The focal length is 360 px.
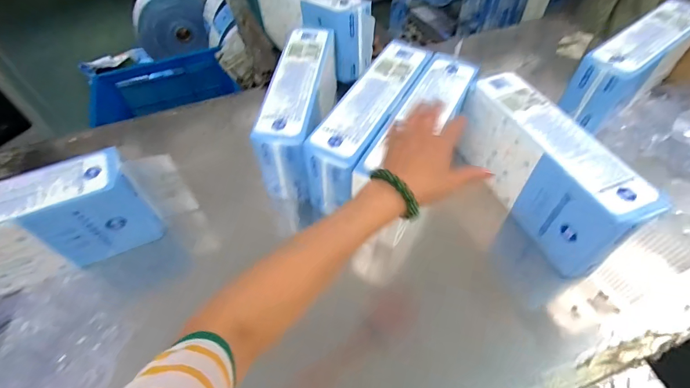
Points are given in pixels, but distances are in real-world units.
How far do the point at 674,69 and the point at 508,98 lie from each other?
1.677 feet

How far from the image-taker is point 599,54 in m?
0.667

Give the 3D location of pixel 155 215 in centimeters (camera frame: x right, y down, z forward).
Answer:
(-32.0, 3.6, 60.2)

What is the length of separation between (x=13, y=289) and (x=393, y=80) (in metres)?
0.695

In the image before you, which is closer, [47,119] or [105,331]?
[105,331]

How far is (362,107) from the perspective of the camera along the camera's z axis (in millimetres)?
595

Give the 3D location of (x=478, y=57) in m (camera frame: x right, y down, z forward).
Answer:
(0.540, -0.559, 1.482)

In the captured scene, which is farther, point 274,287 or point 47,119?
point 47,119

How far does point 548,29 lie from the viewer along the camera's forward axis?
1285 millimetres

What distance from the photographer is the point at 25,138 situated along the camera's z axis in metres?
1.016

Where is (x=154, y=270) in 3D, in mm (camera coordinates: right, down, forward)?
(-319, 127, 599)

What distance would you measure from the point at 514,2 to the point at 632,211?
1.261 m

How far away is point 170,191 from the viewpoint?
60.4cm

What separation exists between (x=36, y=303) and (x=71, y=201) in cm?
17.7

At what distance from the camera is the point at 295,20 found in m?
0.805

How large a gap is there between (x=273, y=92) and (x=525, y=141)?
41.1 cm

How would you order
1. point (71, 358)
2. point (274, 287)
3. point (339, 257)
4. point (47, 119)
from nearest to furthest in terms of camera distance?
point (274, 287) < point (339, 257) < point (71, 358) < point (47, 119)

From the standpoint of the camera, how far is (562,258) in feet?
1.878

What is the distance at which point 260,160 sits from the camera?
23.24 inches

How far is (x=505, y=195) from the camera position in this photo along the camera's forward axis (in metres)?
0.646

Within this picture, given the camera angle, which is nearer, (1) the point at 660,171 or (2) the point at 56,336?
(2) the point at 56,336

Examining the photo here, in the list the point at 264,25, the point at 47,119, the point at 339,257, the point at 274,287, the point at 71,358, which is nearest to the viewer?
the point at 274,287

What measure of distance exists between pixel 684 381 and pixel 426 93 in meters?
1.533
